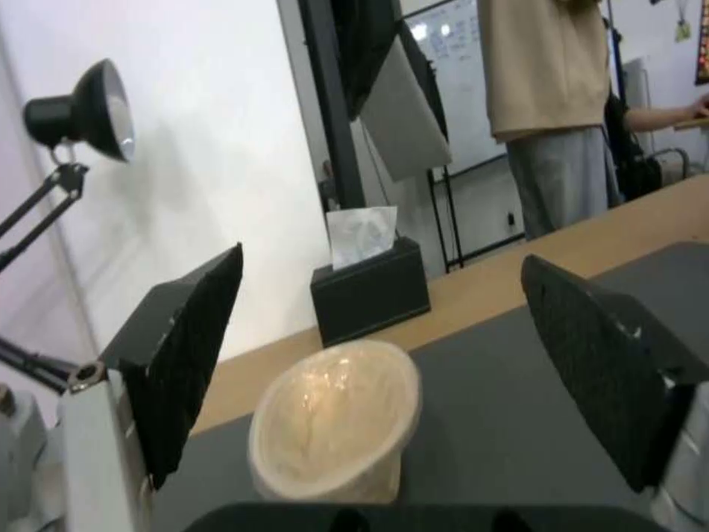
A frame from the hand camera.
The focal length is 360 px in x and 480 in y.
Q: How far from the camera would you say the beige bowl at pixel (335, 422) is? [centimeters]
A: 36.3
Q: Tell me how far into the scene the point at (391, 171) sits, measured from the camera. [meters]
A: 2.149
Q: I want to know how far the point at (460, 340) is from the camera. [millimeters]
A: 500
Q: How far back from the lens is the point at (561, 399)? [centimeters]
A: 34.0
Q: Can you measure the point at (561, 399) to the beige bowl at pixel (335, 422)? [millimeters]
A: 216
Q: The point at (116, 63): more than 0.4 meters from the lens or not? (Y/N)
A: Y
